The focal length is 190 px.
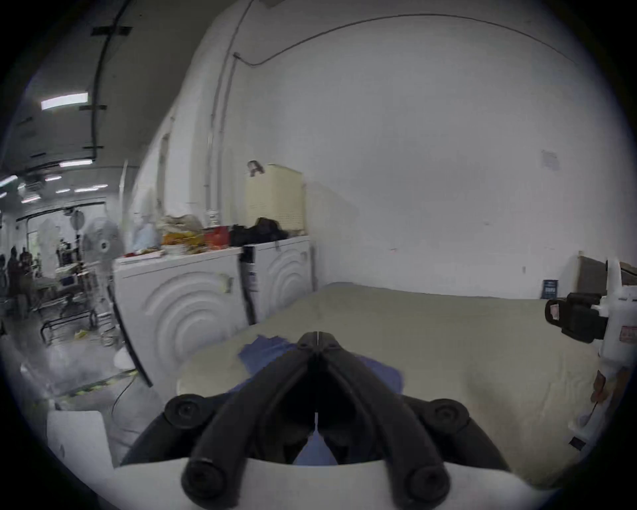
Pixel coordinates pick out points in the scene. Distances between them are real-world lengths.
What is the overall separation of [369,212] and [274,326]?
97.0 cm

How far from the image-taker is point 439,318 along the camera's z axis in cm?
73.3

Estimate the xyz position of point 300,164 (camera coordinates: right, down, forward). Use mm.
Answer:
(-155, -783, 1497)

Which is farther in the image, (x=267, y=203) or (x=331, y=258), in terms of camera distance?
(x=331, y=258)

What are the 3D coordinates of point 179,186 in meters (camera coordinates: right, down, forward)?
(-1.335, -0.666, 1.406)

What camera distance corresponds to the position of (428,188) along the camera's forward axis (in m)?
1.043

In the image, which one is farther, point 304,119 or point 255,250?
point 304,119

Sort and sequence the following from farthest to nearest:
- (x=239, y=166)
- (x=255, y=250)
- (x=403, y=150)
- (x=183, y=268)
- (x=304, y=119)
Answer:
(x=239, y=166), (x=304, y=119), (x=403, y=150), (x=255, y=250), (x=183, y=268)

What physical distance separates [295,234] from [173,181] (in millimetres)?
1469

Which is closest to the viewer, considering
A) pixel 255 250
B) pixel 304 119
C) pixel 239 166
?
pixel 255 250

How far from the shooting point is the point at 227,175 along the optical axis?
1.648m

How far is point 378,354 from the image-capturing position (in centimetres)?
55.1

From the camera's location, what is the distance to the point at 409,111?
3.207 ft

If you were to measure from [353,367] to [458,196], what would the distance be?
4.296 ft

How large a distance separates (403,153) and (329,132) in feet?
2.045

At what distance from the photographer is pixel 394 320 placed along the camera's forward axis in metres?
0.768

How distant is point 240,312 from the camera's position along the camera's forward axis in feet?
2.797

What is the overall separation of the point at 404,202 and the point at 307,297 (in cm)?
87.9

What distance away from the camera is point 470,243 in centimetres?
94.9

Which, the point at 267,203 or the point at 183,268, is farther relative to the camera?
the point at 267,203

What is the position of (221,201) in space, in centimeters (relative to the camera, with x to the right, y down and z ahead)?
(-94.6, -52.6, 162.8)

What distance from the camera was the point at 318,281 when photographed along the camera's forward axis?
1.573m

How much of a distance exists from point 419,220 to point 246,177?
4.033ft
